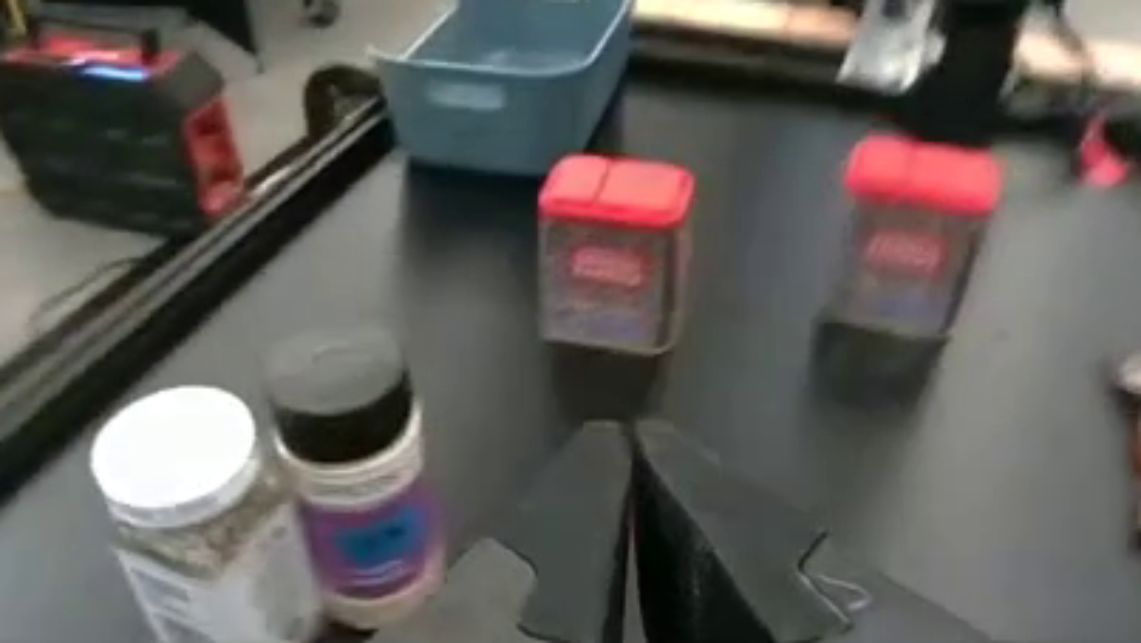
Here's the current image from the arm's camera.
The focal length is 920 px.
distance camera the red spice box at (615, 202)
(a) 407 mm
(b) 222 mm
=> a
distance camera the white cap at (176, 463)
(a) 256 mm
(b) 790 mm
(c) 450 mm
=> a
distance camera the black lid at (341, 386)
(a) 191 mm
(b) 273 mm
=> b
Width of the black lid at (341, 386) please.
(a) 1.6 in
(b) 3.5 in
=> a
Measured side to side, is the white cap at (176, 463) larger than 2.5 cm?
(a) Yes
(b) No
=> a
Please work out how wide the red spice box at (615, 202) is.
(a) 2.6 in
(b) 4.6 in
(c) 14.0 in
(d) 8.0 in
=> a
